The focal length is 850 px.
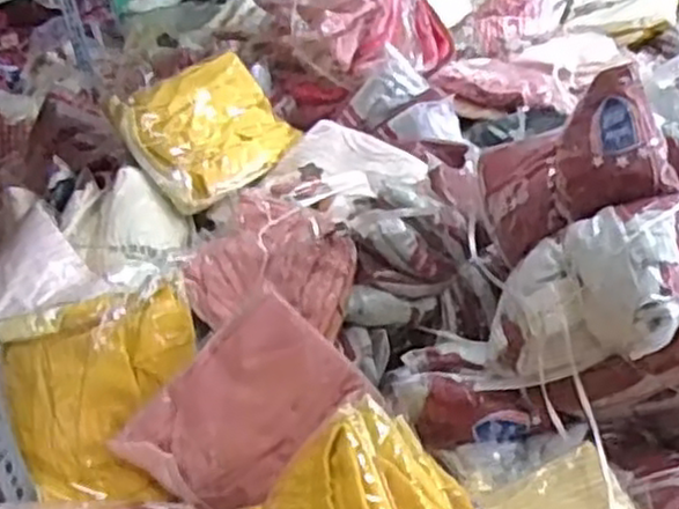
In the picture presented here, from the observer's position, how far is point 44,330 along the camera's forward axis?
2.992ft

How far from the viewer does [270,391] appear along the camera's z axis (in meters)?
0.930

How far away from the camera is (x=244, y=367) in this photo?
3.006 feet

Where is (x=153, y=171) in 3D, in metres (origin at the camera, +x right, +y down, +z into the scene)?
(-0.268, -0.119, 1.223)

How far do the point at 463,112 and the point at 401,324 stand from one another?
869 mm

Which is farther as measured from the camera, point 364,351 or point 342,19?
point 342,19

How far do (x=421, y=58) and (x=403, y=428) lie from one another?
79.2 centimetres

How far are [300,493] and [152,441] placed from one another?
9.37 inches

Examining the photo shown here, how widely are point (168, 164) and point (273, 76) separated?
1.204ft

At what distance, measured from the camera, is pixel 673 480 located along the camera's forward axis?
792mm

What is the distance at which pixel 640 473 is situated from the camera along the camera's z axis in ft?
2.649

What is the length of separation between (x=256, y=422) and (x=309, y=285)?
180mm

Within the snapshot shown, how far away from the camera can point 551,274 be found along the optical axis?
0.840 meters

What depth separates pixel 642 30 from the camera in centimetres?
214.6

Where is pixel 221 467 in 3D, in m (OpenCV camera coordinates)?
(-0.130, 0.235, 0.930)

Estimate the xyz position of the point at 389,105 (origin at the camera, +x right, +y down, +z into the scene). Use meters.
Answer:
(0.077, -0.230, 1.327)

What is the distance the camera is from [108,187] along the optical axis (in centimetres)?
124.7

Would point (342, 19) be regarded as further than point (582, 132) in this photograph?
Yes

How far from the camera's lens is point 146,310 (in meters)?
0.935

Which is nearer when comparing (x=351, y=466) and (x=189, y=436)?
(x=351, y=466)

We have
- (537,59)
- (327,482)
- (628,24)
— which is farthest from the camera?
(628,24)

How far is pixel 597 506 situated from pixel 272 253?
0.498 m

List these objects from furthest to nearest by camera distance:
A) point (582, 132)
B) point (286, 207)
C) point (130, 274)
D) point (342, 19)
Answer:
point (342, 19), point (286, 207), point (130, 274), point (582, 132)
